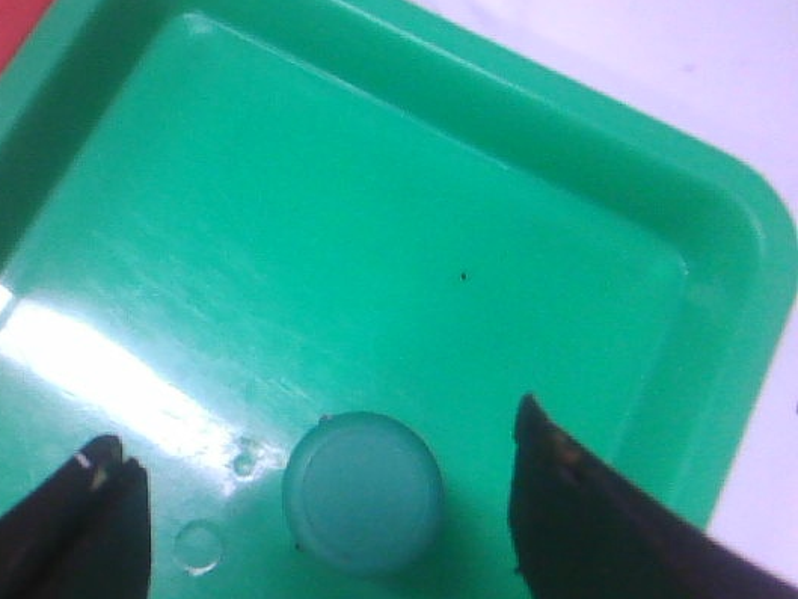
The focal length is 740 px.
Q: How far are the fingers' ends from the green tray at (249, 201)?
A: about 17.5 centimeters
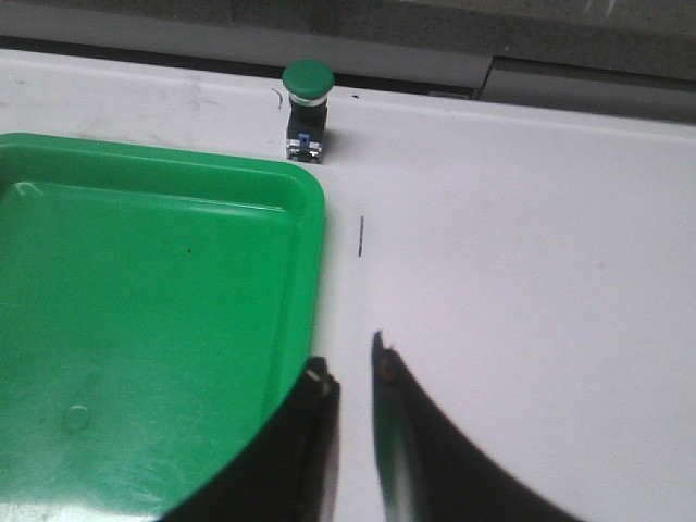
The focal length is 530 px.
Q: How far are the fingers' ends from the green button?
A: about 31.8 centimeters
